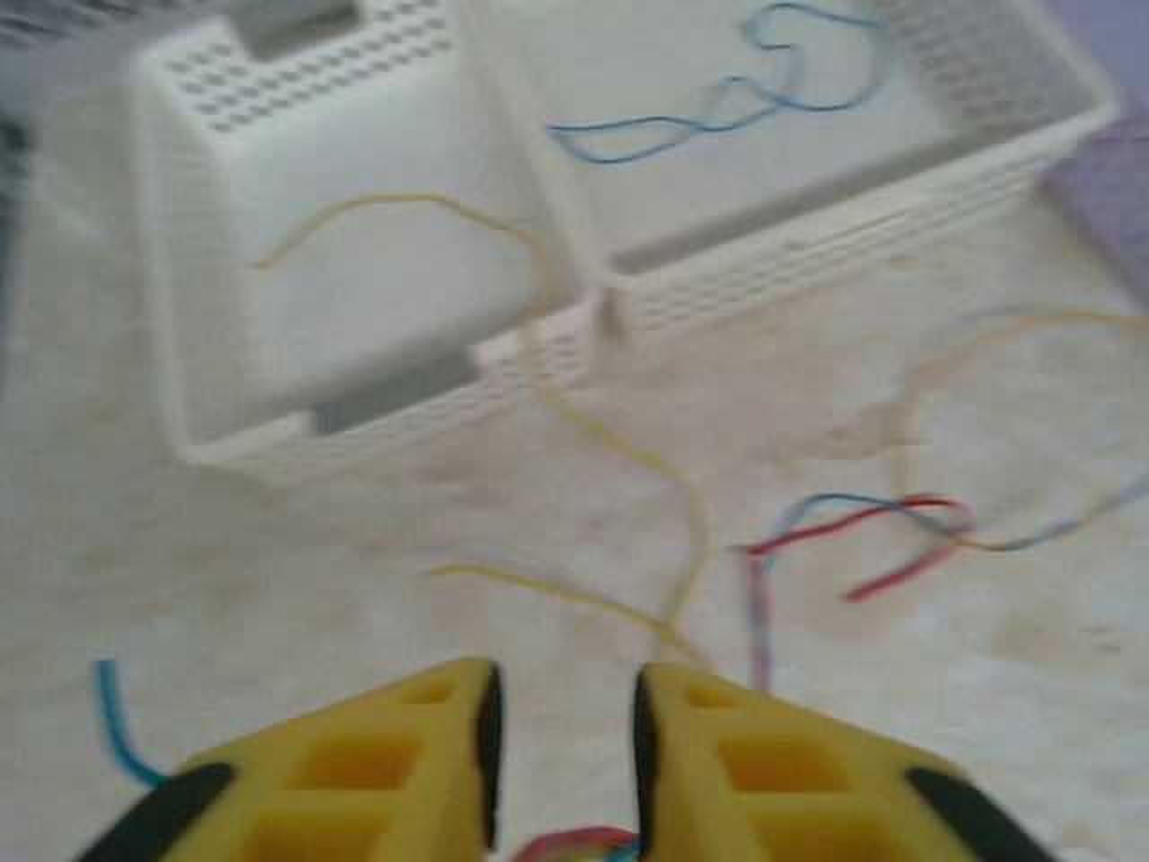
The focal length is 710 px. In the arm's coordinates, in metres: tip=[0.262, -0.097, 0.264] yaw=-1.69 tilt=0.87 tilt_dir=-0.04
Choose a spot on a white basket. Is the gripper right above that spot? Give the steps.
White basket: pixel (692, 234)
Going straight down, the gripper lands at: (618, 731)
Error right in the picture ~ 0.051 m
Error up in the picture ~ 0.273 m
Picture right, in the arm's axes = (cos(yaw), sin(yaw)) = (cos(-1.69), sin(-1.69)) = (-0.119, -0.993)
Picture up, in the arm's axes = (-sin(yaw), cos(yaw)) = (0.993, -0.119)
Move = error right * picture right + error up * picture up = 0.051 * (-0.119, -0.993) + 0.273 * (0.993, -0.119) = (0.265, -0.083) m
Goal = tip + move = (0.262, -0.097) + (0.265, -0.083) = (0.527, -0.180) m
Length of the move = sqrt(0.265**2 + (-0.083)**2) = 0.278 m
Lined up (within 0.02 m)? 0.278 >= 0.02, so no
